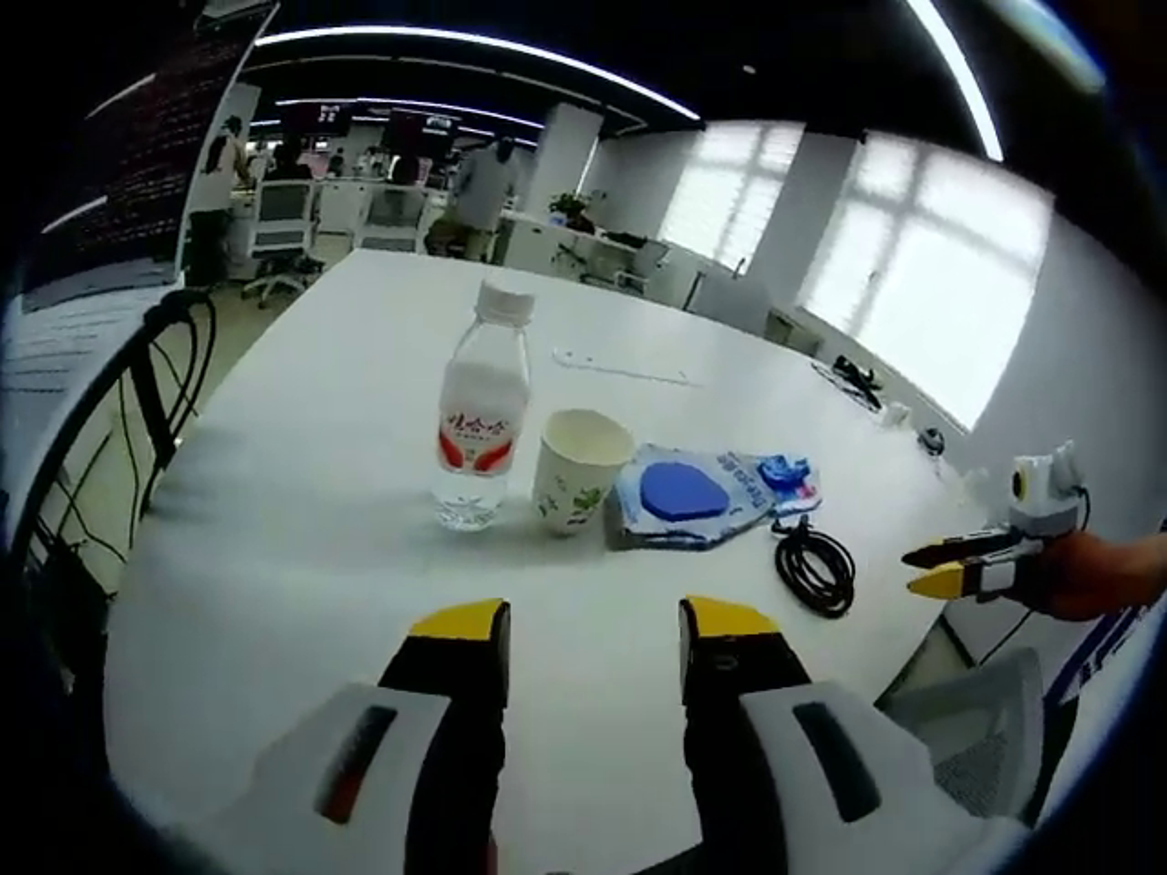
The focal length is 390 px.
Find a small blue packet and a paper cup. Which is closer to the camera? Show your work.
Small blue packet: pixel (784, 474), depth ≈ 46.6 cm
Paper cup: pixel (580, 471), depth ≈ 25.5 cm
Compare the depths: 25.5 < 46.6
Closer: paper cup
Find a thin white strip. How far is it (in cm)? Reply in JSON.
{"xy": [629, 369], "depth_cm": 64.6}
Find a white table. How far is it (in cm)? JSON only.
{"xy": [274, 547], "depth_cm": 18.8}
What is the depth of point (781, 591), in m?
0.32
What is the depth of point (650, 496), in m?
0.36
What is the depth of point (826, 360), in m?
2.48
